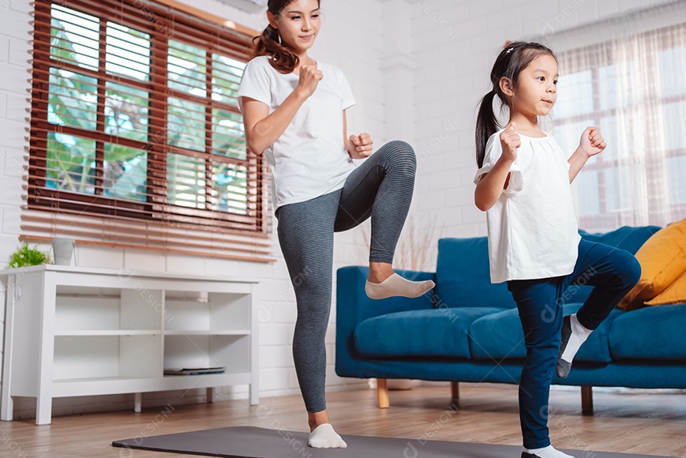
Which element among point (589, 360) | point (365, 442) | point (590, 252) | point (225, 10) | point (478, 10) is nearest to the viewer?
point (590, 252)

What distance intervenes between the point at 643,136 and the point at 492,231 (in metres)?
3.25

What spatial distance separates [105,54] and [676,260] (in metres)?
3.03

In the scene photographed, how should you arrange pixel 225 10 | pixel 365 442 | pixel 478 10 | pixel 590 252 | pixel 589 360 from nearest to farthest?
pixel 590 252 → pixel 365 442 → pixel 589 360 → pixel 225 10 → pixel 478 10

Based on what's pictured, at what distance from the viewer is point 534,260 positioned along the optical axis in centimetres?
183

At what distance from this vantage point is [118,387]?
3.49 metres

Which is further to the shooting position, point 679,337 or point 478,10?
point 478,10

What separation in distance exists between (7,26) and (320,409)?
8.41ft

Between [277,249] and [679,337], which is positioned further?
[277,249]

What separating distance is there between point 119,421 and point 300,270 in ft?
5.20

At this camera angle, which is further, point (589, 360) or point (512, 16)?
point (512, 16)

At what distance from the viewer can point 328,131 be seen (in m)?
2.32

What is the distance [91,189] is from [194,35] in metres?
1.21

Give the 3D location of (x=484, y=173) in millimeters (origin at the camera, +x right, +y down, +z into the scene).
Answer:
(354, -139, 1853)

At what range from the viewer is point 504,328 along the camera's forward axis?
123 inches

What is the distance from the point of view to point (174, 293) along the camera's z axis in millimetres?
4151

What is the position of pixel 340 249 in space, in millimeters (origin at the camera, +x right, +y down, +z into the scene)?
(-16, 143, 5308)

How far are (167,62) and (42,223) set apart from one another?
1240 mm

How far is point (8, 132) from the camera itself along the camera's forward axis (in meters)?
3.56

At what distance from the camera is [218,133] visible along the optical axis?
456 cm

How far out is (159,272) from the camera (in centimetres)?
388

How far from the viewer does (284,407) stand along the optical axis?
391 centimetres

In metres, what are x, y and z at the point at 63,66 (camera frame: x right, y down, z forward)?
(-1.42, -0.82, 3.80)
